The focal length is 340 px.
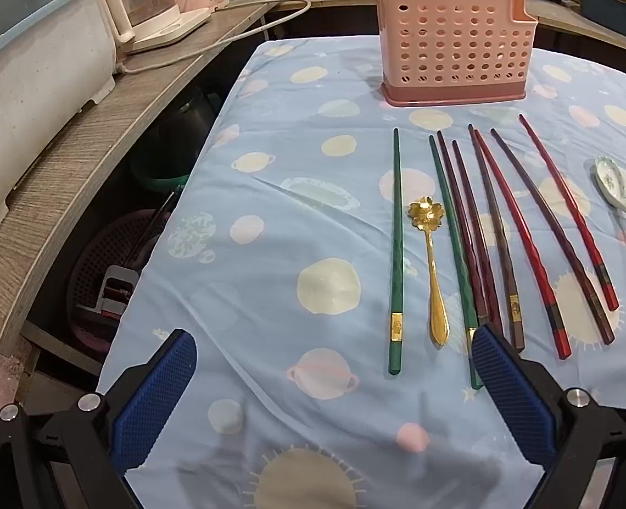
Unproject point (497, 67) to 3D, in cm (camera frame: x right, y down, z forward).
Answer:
(21.0, -21.0, 29.9)

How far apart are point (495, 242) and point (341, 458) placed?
18.7cm

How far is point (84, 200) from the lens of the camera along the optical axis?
0.267 m

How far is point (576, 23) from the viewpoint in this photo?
0.437 metres

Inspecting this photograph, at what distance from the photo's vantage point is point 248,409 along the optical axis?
0.195 m

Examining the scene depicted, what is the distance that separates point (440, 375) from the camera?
18.7 centimetres

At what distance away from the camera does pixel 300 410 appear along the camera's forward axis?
0.626 ft

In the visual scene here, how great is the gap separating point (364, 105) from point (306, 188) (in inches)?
5.67

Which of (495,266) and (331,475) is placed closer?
(331,475)

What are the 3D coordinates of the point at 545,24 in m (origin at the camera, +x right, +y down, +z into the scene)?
(0.487, -0.477, 0.460)

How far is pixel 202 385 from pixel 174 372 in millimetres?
124

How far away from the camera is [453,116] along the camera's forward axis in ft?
1.051

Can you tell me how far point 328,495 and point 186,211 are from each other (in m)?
0.268

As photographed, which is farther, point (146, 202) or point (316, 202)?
point (146, 202)

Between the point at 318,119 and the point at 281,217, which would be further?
the point at 318,119

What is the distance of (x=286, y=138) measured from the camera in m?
0.345

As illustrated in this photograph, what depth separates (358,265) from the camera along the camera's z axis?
0.242m

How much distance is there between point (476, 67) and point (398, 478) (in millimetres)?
385

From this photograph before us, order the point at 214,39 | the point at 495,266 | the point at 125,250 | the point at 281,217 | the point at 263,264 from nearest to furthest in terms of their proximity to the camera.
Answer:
the point at 495,266
the point at 263,264
the point at 281,217
the point at 214,39
the point at 125,250

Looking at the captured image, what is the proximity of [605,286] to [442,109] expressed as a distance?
0.250 metres

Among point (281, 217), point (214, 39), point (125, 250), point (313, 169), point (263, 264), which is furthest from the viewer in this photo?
point (125, 250)

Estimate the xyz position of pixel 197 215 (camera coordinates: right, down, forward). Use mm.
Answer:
(-108, -35, 301)

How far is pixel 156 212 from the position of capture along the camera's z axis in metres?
0.577
